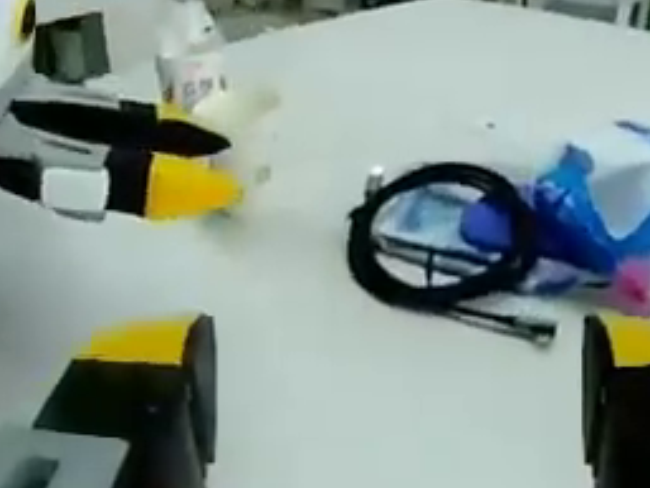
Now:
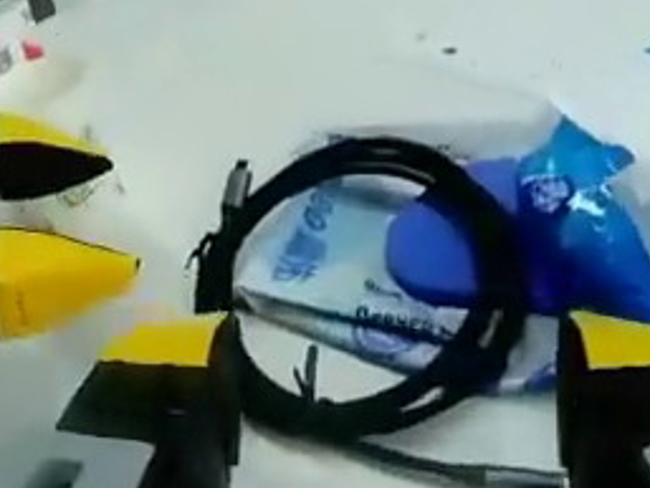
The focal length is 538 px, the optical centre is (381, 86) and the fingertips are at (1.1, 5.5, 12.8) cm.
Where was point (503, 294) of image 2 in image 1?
[525, 246]
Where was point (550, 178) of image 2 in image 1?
[553, 186]
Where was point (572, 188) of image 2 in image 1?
[566, 191]
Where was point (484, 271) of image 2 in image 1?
[515, 234]
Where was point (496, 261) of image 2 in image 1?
[522, 229]
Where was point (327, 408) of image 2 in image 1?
[429, 289]
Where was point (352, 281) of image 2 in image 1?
[442, 236]
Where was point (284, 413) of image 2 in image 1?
[398, 292]
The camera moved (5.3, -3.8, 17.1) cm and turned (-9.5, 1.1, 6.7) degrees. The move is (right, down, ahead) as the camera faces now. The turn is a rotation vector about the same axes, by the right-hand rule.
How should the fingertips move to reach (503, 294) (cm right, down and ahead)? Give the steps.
Same point in image 1: (525, 246)
Lens distortion: significant, but it mostly cancels in the depth
With the camera's turn undone = (525, 246) rotated by (9.5, -1.1, -6.7) degrees = (522, 136)
Disparity in y = 136 - 294 = -158 px
Pixels from centre = 136 - 86 = 50 px
Depth = (focal length * move down - pixels from centre * move ahead) / disparity = (538 * (-3.8) - 50 * 17.1) / (-158) = (-2044.4 - 855) / (-158) = -2899.4 / (-158) = 18.4 cm
Right of the camera: about 4.5 cm
Down from the camera: about 7.7 cm
From the fingertips = (right, down, depth) - fingertips = (4.5, 7.7, 18.4) - (1.1, 5.5, 12.8) = (3.4, 2.2, 5.6) cm
Between the fingers? no
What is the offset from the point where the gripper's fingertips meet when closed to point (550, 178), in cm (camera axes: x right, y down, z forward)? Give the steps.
Same point in image 1: (553, 186)
Lens distortion: small
With the camera's turn undone = (553, 186) rotated by (9.5, -1.1, -6.7) degrees = (545, 76)
Disparity in y = 76 - 178 = -102 px
Pixels from centre = 76 - 86 = -10 px
Depth = (focal length * move down - pixels from centre * move ahead) / disparity = (538 * (-3.8) - (-10) * 17.1) / (-102) = (-2044.4 - (-171)) / (-102) = -1873.4 / (-102) = 18.4 cm
Right of the camera: about 6.0 cm
Down from the camera: about 3.3 cm
From the fingertips = (right, down, depth) - fingertips = (6.0, 3.3, 18.4) - (1.1, 5.5, 12.8) = (4.9, -2.2, 5.6) cm
Between the fingers? no
